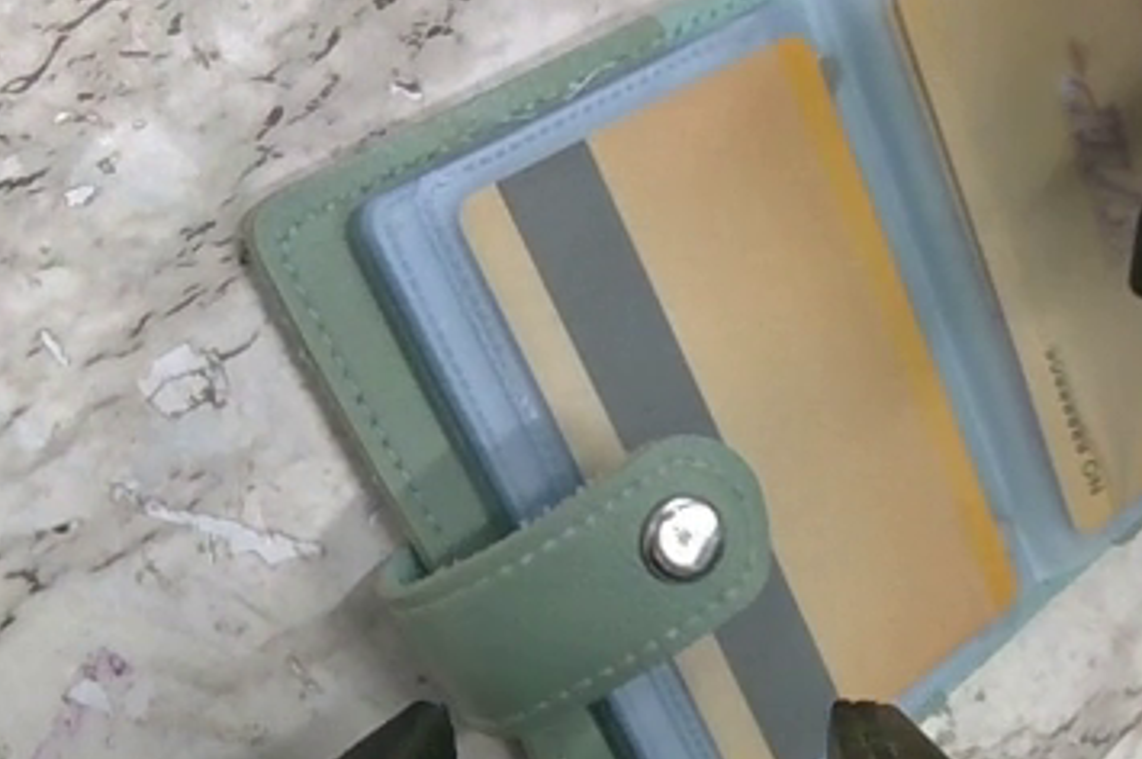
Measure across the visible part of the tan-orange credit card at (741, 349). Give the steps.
True size ≈ 8.5 cm
Edges: (625, 115), (908, 686)
Apparent size = √((908 - 625)² + (686 - 115)²) = 637 px
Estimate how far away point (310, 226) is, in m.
0.15
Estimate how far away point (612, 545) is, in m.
0.15
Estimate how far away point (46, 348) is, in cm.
14.3
